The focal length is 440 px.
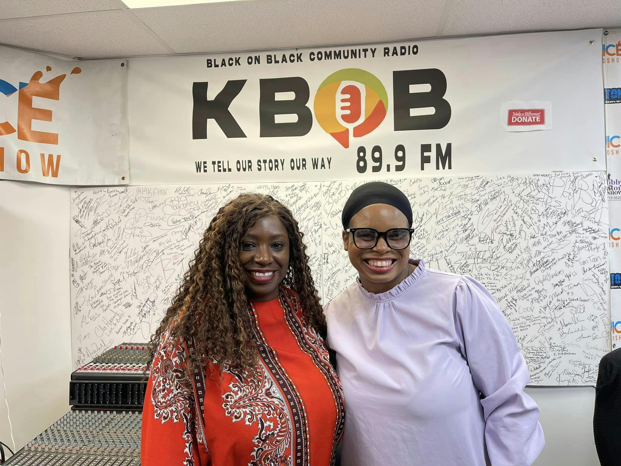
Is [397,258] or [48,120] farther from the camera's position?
[48,120]

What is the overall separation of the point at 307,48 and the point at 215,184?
3.47 ft

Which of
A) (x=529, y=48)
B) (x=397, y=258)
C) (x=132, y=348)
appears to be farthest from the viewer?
(x=529, y=48)

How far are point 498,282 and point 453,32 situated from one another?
5.07 ft

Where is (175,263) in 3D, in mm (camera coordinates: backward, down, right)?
(-2912, 203, -901)

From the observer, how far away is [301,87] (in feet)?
9.24

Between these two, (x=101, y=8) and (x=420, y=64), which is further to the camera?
(x=420, y=64)

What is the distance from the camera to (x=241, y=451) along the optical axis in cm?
117

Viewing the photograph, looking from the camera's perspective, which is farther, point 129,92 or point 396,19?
point 129,92

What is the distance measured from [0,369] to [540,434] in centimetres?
289

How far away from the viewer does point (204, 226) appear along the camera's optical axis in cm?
289

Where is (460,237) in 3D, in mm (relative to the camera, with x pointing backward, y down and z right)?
(-2703, 25, 930)

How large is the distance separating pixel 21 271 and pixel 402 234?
257cm

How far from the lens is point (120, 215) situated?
294 cm

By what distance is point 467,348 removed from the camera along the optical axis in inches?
50.1

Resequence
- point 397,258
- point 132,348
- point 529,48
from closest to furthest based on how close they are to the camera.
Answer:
point 397,258 → point 132,348 → point 529,48

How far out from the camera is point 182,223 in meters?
2.90

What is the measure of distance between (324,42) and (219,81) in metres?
0.73

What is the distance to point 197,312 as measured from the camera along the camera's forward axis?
4.20 ft

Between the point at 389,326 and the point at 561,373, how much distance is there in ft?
6.23

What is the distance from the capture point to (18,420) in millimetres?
2709

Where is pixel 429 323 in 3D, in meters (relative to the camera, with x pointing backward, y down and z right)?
(-1.30, 0.27, 0.35)

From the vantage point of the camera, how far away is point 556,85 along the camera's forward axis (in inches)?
104
